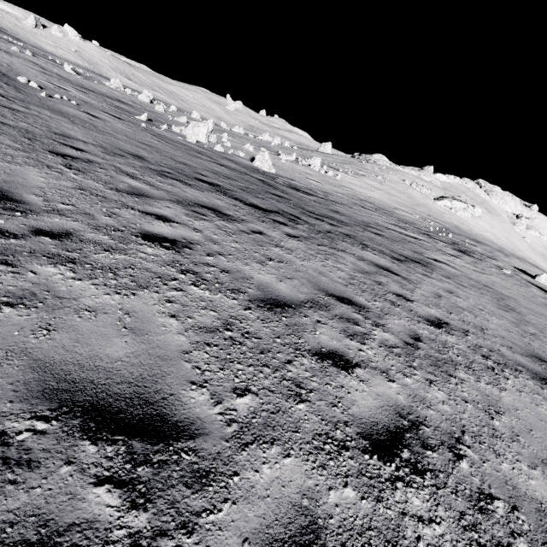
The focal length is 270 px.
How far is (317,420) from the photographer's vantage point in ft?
8.29

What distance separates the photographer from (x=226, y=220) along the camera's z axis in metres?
6.70

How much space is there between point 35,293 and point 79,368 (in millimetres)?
1033

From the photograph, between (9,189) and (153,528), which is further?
(9,189)

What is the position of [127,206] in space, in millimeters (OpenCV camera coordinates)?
(-2745, -1264, 5152)

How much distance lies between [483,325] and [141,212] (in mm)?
8732

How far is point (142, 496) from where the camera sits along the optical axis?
159cm

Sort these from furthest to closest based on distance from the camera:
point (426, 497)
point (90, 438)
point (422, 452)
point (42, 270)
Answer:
point (42, 270) > point (422, 452) > point (426, 497) > point (90, 438)

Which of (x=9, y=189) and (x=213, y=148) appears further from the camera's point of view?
(x=213, y=148)

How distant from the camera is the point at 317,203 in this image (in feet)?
51.6

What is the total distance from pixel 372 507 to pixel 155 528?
151 cm

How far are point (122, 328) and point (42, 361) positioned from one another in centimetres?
64

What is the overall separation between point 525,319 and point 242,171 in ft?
47.6

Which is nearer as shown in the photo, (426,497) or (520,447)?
(426,497)

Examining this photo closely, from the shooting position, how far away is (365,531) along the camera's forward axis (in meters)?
1.87

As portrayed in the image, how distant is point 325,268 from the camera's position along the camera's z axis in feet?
20.9

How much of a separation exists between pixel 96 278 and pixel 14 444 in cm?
184

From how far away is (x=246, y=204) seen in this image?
29.4 feet

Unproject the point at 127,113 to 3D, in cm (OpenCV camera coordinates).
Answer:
(-1002, -1101, 1880)

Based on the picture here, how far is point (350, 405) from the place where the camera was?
2850 millimetres

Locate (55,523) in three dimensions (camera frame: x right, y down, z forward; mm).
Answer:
(-1093, 1251, 1369)

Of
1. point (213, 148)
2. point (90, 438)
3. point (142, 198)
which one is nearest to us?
point (90, 438)

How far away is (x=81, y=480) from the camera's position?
1546 millimetres
